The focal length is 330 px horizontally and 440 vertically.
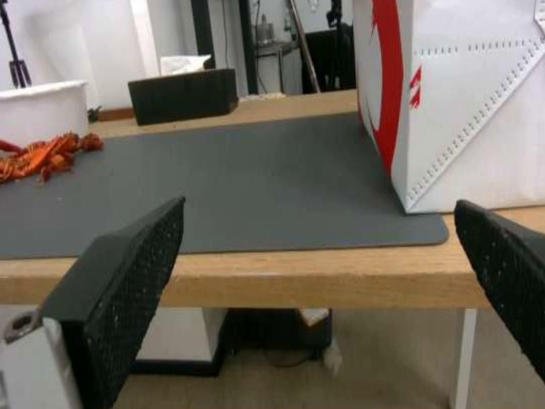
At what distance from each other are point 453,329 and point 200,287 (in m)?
1.271

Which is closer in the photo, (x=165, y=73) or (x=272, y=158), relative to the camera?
(x=272, y=158)

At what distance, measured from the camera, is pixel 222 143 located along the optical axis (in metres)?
0.541

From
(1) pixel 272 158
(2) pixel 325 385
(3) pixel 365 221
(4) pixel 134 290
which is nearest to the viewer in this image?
(4) pixel 134 290

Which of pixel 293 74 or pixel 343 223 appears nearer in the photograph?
pixel 343 223

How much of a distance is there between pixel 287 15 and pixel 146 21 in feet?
6.838

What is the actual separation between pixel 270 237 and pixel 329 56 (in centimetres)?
269.6

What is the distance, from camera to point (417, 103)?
0.229 meters

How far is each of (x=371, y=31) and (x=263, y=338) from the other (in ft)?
3.609

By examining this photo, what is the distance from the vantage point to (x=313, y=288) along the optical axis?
0.724 ft

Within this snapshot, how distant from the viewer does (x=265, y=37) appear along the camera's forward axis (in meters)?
2.062

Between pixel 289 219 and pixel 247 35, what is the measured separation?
4.247 ft

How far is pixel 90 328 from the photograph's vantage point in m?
0.071

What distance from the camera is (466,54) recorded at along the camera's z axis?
217 millimetres

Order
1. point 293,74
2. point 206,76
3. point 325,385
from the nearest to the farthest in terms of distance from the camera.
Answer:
point 206,76 < point 325,385 < point 293,74

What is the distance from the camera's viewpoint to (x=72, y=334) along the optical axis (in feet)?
0.231

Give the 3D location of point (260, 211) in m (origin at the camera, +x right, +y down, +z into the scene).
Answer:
(-0.010, 0.005, 0.310)

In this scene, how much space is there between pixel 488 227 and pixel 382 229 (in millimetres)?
155

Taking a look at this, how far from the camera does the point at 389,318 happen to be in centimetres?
130.9

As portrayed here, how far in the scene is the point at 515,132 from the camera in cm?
22.9

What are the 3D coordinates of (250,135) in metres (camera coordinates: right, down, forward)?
(-0.037, -0.089, 0.560)

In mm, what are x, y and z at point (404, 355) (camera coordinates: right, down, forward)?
(481, 414, 1161)

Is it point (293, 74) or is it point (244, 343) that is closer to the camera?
point (244, 343)
